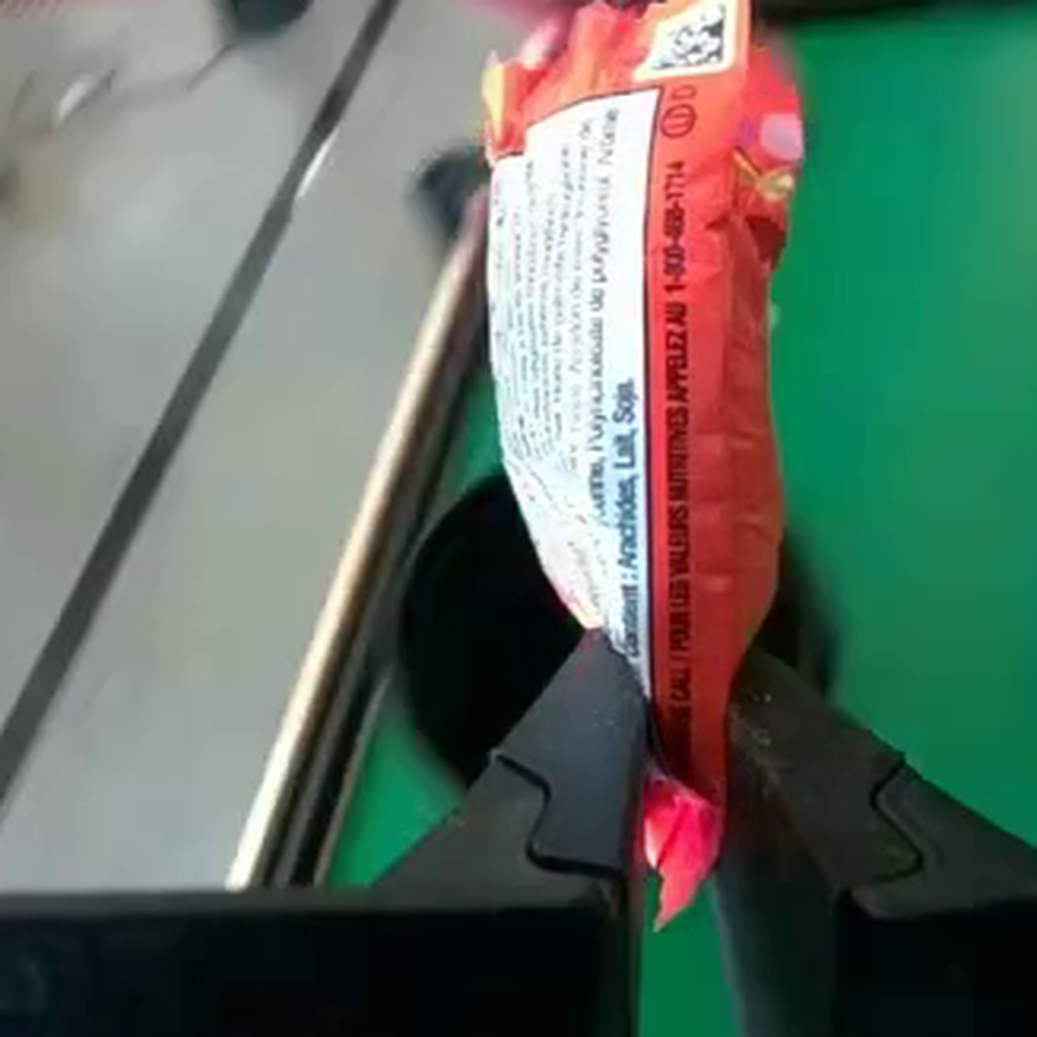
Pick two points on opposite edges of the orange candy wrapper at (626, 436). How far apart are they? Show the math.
Physical size ≈ 2.5 cm
Opposite edges: (503, 438), (773, 434)
Size in pixels = √((773 − 503)² + (438 − 434)²) = 270 px
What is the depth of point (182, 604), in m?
1.621
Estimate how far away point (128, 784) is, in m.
1.473
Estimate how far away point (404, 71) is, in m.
2.204
